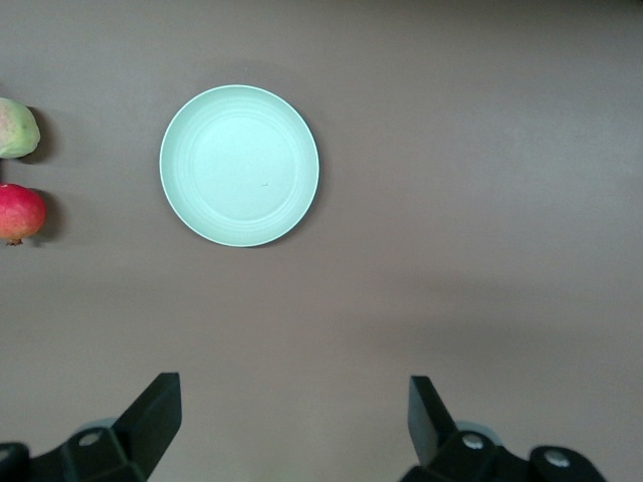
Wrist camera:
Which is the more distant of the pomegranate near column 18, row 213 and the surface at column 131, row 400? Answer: the surface at column 131, row 400
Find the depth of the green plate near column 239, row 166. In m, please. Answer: 0.565 m
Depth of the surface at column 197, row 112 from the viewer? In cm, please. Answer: 54.4 cm
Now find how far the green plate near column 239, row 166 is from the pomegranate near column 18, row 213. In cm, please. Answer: 30.5 cm
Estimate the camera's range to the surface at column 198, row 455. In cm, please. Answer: 63.7 cm
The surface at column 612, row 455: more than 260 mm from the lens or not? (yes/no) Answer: yes
